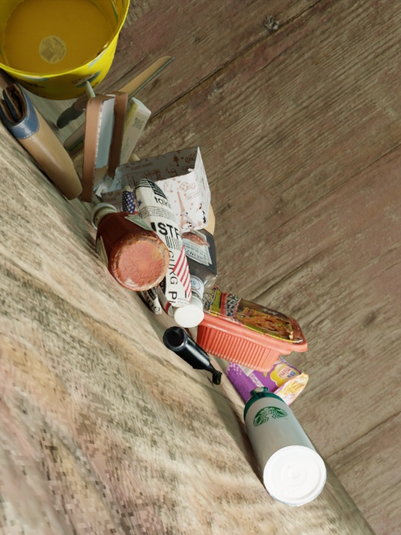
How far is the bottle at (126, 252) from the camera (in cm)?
72.3
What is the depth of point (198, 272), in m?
0.872
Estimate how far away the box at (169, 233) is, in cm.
80.9
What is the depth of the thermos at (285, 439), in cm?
82.5
